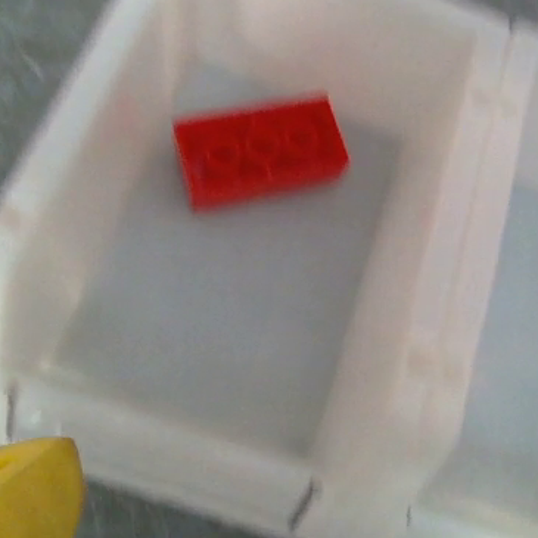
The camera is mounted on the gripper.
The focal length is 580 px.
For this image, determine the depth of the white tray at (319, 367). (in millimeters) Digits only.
227
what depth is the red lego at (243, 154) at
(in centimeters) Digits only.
22.5
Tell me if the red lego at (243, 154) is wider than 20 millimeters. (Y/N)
Y
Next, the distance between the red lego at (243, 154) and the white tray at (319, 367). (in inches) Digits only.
3.5
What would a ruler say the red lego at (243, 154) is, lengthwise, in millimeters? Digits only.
64
